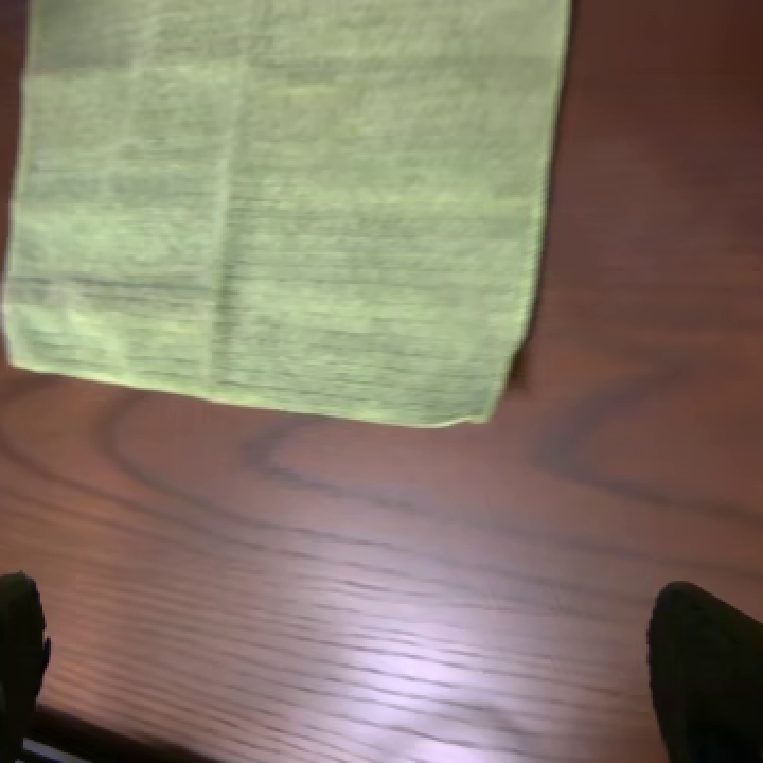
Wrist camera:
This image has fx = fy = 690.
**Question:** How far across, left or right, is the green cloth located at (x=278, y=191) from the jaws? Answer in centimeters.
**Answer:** 3.2 cm left to line up with the green cloth located at (x=278, y=191).

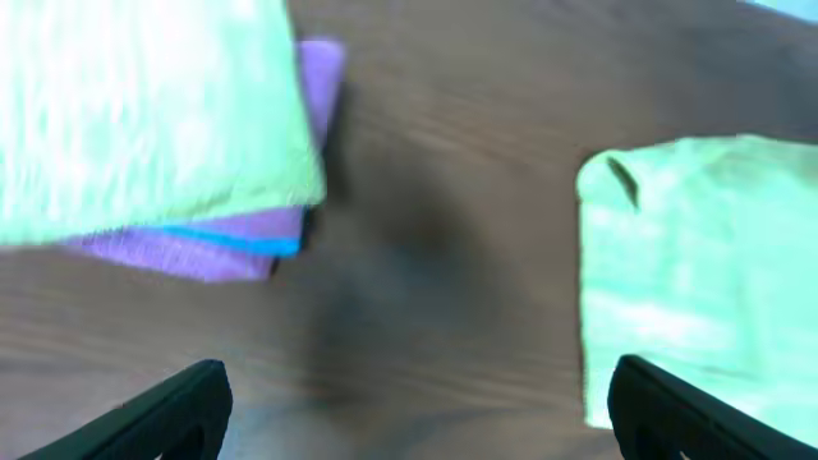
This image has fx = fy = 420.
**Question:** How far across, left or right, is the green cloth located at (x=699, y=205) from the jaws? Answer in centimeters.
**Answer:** 26.0 cm right to line up with the green cloth located at (x=699, y=205).

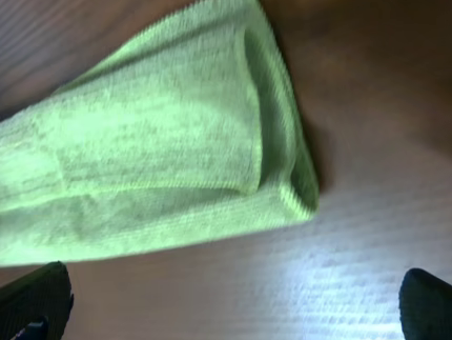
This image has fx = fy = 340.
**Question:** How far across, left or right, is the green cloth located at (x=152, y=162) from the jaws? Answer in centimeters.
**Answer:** 4.3 cm left to line up with the green cloth located at (x=152, y=162).

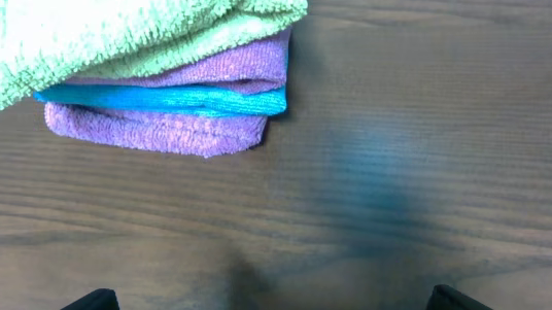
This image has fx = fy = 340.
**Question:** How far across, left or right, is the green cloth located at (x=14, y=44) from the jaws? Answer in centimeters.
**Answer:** 10.4 cm left to line up with the green cloth located at (x=14, y=44).

